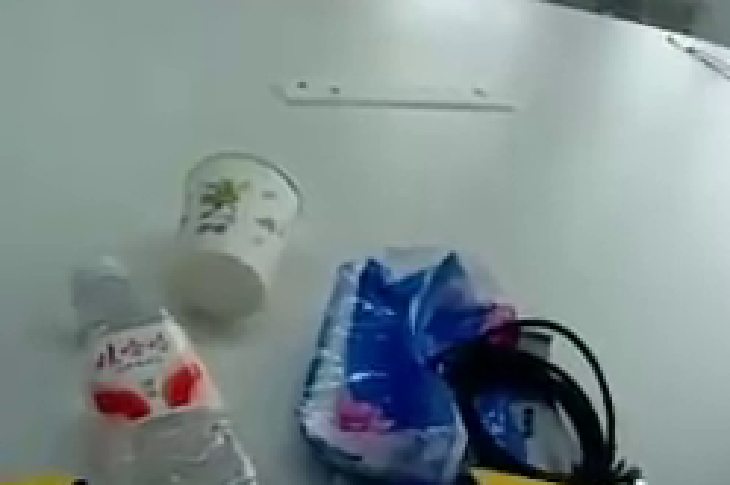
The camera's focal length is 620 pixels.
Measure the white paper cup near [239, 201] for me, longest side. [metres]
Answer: 0.10 metres.
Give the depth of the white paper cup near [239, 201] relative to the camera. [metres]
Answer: 0.34 metres.
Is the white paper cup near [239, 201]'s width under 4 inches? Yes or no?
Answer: Yes.
